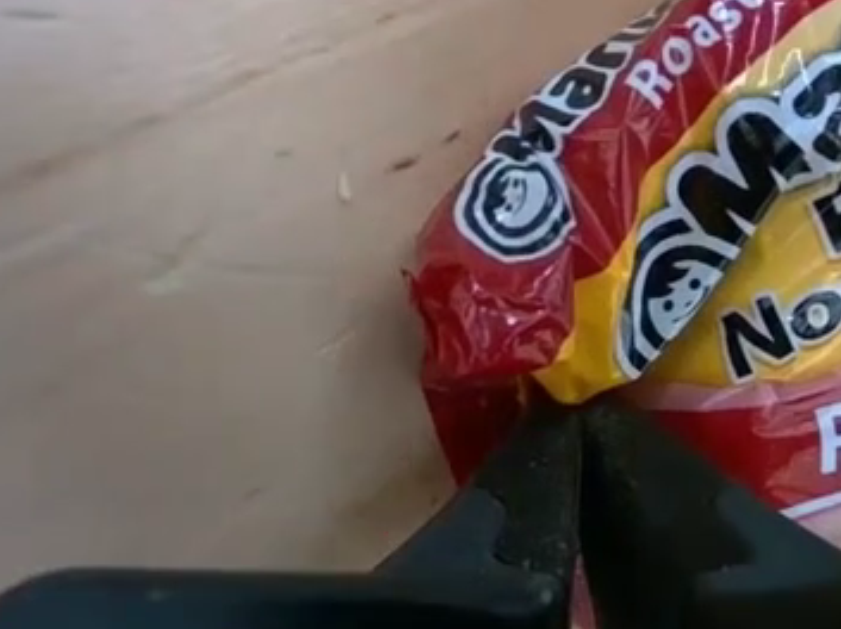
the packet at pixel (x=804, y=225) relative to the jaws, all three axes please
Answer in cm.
2.7 centimetres to the right, 2.9 centimetres up and 0.6 centimetres back in the hand's frame.
